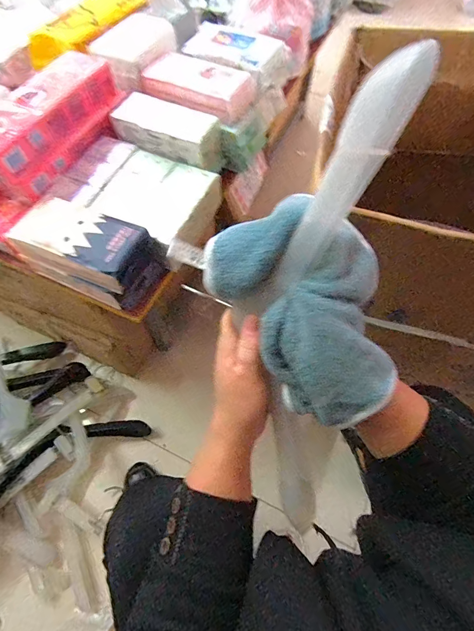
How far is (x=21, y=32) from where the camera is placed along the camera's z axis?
26.32 inches

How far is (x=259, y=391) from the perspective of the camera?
0.312 m

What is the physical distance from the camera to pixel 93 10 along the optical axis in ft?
2.069

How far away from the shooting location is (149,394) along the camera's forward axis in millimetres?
926

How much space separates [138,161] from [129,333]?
0.465 meters

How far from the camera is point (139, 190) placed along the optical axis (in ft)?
1.761

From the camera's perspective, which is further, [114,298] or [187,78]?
[187,78]

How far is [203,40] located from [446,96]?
439 millimetres

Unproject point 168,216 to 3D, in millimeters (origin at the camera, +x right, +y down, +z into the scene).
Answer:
(-102, -149, 512)

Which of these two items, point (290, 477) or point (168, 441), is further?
point (168, 441)

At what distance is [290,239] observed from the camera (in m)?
0.266

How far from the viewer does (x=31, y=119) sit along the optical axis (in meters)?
0.477

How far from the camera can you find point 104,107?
1.901 feet

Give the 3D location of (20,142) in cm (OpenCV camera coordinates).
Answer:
(-29.6, -23.6, 46.8)

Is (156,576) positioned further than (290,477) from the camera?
No

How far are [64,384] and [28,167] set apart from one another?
572 mm

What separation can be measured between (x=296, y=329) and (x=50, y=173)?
47.7cm

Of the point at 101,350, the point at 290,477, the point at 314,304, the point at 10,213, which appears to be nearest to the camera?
the point at 314,304

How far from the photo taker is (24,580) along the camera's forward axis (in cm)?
71.6

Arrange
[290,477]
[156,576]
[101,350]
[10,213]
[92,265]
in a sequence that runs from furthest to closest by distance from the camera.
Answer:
[101,350] > [290,477] > [10,213] > [92,265] > [156,576]

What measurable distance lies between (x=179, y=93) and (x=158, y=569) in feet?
2.136

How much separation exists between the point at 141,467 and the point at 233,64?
86.1 centimetres

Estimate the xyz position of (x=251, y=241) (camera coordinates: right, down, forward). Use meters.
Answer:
(0.012, -0.060, 0.281)
